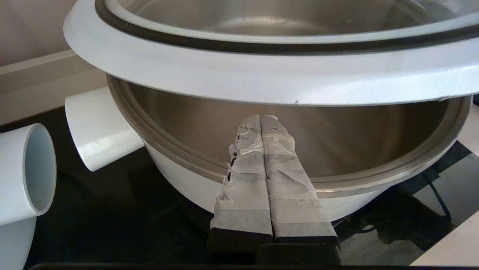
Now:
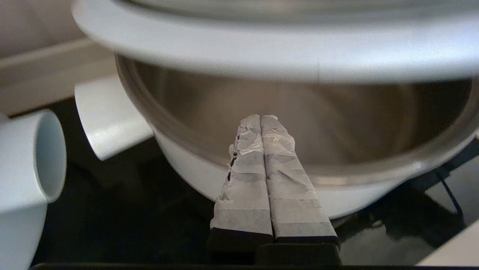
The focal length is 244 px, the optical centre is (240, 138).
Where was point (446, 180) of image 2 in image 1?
[433, 182]
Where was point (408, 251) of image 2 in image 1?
[397, 255]
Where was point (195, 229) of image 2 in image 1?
[187, 238]
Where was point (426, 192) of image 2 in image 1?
[414, 194]
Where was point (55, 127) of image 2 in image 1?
[45, 139]
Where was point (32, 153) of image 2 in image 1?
[21, 166]
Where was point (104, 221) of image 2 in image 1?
[96, 232]
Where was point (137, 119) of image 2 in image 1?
[127, 131]
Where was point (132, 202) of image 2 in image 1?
[124, 213]
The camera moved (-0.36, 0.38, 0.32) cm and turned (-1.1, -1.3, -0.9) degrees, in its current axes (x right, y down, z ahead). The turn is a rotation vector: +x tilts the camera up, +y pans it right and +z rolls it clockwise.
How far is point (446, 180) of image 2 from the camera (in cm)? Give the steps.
In image 1: (433, 182)
Lens distortion: small
With the camera's turn undone = (433, 182) rotated by (1.1, 1.3, 0.9) degrees = (441, 181)
Shift in x = 441 - 446 = -5 px, too small to triangulate
Estimated depth ≈ 26.5 cm
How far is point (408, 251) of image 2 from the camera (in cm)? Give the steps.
In image 1: (397, 255)
Lens distortion: small
With the camera's turn undone = (397, 255) rotated by (1.1, 1.3, 0.9) degrees = (402, 253)
Shift in x = 402 - 408 = -6 px, too small to triangulate
Estimated depth ≈ 22.6 cm
